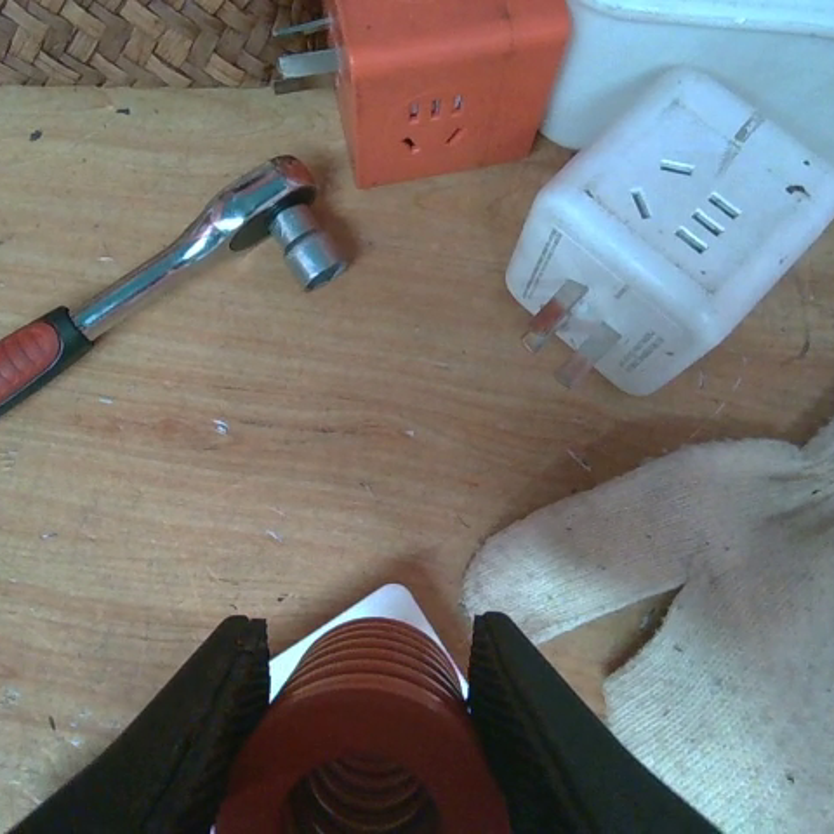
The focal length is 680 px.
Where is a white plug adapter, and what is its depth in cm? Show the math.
Location: (669, 226)
Endpoints: (578, 155), (741, 318)
Size in the image = sqrt((741 - 578)**2 + (318 - 155)**2) = 231 px
Physical size ~ 5.5 cm
Distance from the camera = focal length * physical size / size in the image = 680 * 5.5 / 231 = 16.2 cm
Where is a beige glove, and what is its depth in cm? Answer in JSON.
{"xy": [774, 699], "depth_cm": 15.5}
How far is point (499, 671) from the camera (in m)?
0.07
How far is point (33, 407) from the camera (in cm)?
20.9
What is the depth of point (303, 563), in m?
0.20
